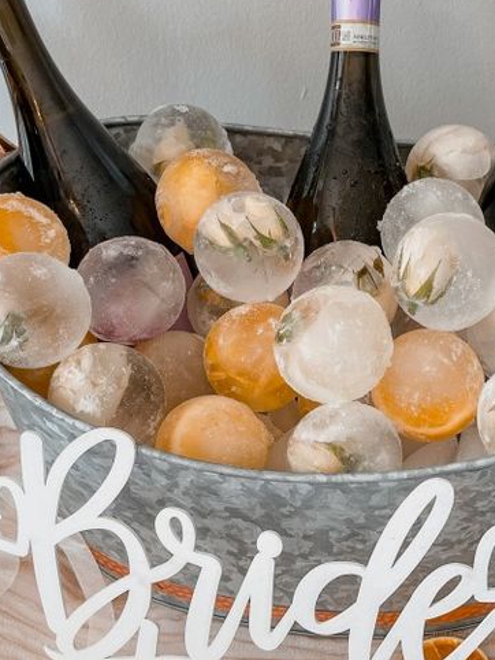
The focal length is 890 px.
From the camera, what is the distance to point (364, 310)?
40cm

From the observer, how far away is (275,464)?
45cm

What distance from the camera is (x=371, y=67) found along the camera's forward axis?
570 mm

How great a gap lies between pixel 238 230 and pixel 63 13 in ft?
0.95

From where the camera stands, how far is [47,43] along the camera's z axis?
661 mm

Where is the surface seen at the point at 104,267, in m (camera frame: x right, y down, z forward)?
(-0.07, -0.03, 0.48)

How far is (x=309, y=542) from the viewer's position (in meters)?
0.41

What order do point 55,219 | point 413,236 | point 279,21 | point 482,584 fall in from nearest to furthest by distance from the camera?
1. point 482,584
2. point 413,236
3. point 55,219
4. point 279,21

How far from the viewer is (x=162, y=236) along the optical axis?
0.62 m

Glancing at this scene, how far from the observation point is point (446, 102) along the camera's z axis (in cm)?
68

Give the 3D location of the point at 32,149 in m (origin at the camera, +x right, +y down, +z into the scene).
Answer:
(-0.14, -0.11, 0.60)

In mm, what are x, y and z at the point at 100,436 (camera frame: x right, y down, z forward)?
(-60, 44, 369)

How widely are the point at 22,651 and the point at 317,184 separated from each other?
34 cm

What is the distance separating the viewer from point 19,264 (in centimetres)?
43

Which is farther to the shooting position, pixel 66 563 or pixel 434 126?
pixel 434 126

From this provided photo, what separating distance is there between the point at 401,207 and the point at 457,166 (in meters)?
0.07

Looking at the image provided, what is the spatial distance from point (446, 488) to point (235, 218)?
0.58ft

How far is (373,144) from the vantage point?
58 centimetres

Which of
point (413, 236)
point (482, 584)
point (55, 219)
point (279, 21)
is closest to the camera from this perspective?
point (482, 584)

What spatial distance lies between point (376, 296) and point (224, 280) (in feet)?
0.26

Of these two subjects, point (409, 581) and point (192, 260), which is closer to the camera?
point (409, 581)

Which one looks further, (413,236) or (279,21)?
(279,21)

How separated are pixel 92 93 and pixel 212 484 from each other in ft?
1.31
